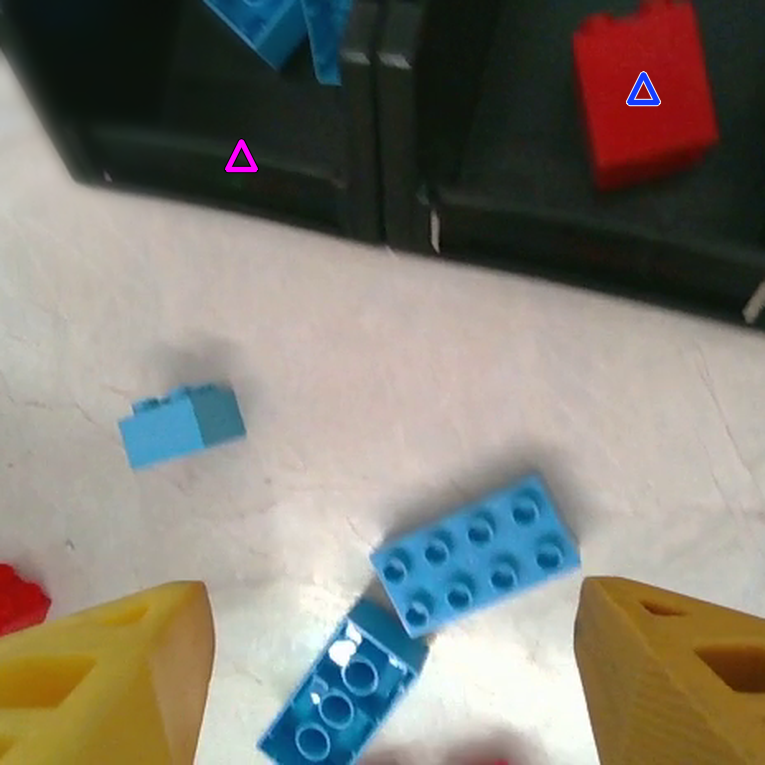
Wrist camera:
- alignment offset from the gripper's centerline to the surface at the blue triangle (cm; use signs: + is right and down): [7.0, -6.4]
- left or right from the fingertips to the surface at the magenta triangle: left
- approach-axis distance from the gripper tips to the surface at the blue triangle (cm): 12.6
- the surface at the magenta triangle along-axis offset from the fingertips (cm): 14.1
